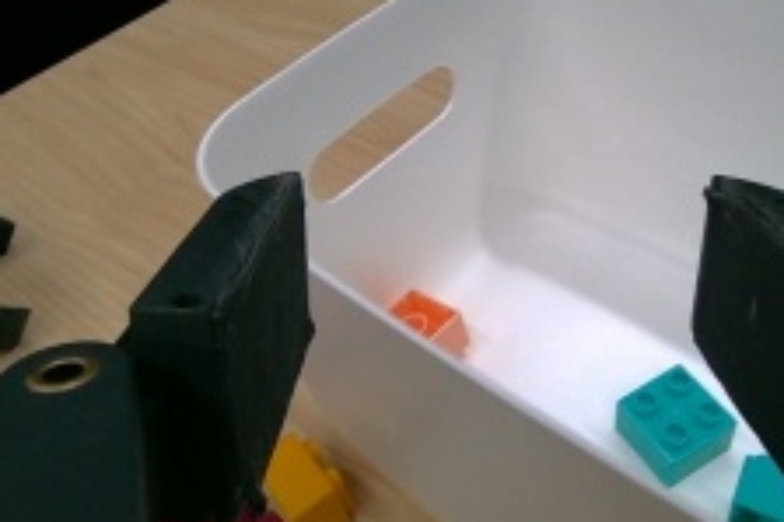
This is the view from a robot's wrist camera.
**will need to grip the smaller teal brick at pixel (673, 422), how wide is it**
approximately 3.4 cm

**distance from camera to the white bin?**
approximately 31.1 cm

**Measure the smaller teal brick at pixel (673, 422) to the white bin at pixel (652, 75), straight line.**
approximately 13.7 cm

